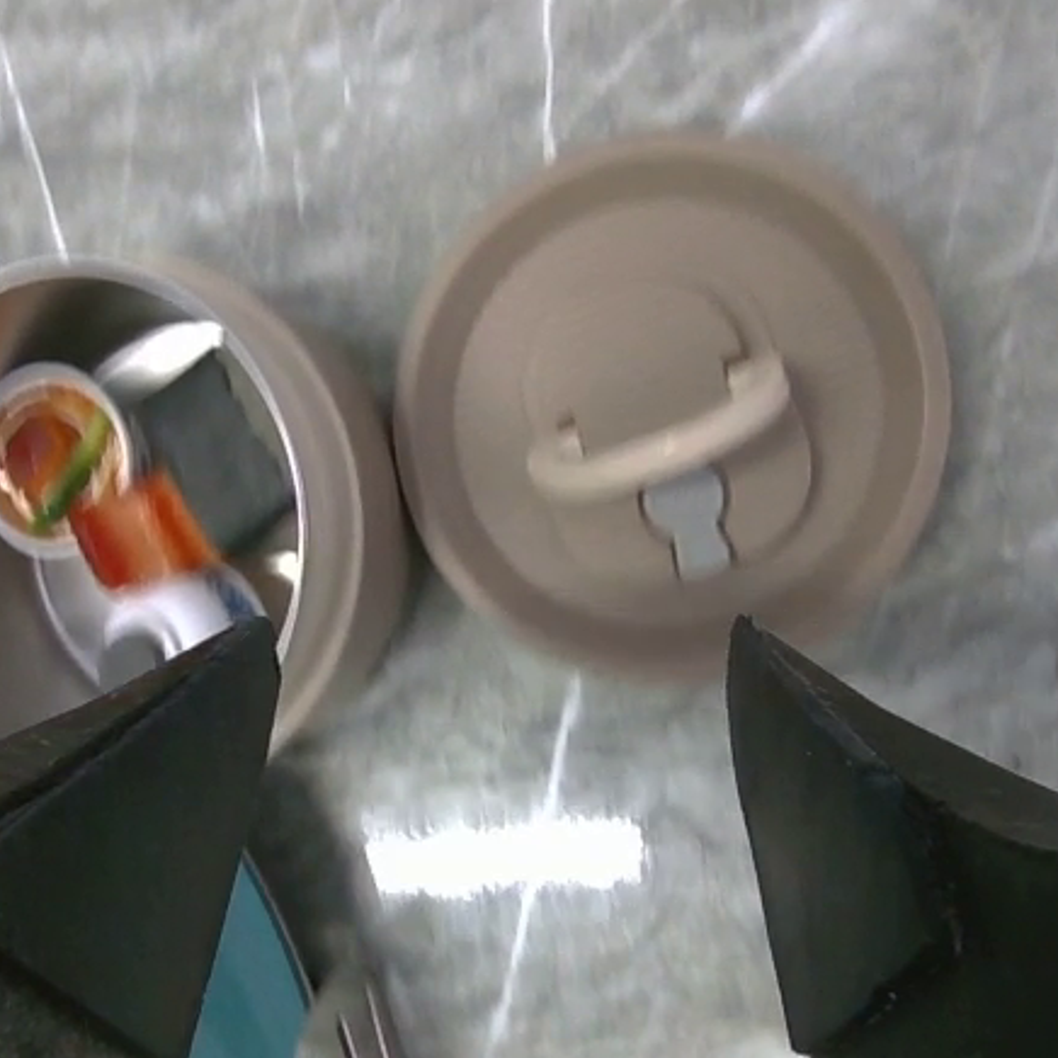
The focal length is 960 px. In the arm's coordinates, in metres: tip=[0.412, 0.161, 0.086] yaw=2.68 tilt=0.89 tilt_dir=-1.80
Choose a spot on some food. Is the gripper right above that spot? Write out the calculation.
Food: pixel (124, 530)
Where the gripper would land: (585, 609)
Offset right in the image: about -0.095 m
Offset up in the image: about 0.016 m
Image right, in the arm's axes = (cos(yaw), sin(yaw)) = (cos(2.68), sin(2.68)) = (-0.895, 0.445)
Image up, in the arm's axes = (-sin(yaw), cos(yaw)) = (-0.445, -0.895)
Move = offset right * image right + offset up * image up = -0.095 * (-0.895, 0.445) + 0.016 * (-0.445, -0.895) = (0.078, -0.057) m
New position = tip + move = (0.412, 0.161) + (0.078, -0.057) = (0.490, 0.104) m
Length of the move = sqrt(0.078^2 + (-0.057)^2) = 0.097 m
Lined up (within 0.02 m)? 0.097 >= 0.02, so no
